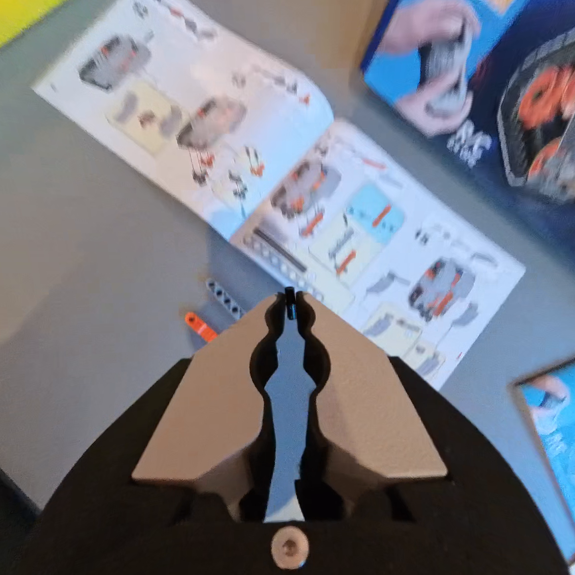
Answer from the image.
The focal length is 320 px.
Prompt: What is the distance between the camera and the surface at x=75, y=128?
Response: 10 inches

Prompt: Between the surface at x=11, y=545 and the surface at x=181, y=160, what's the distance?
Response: 11 inches

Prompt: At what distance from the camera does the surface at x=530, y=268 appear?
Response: 9 inches

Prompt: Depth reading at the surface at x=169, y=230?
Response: 9 inches

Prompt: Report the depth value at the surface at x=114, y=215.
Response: 10 inches

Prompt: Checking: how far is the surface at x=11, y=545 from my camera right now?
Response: 7 inches

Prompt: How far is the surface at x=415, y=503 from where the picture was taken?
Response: 2 inches

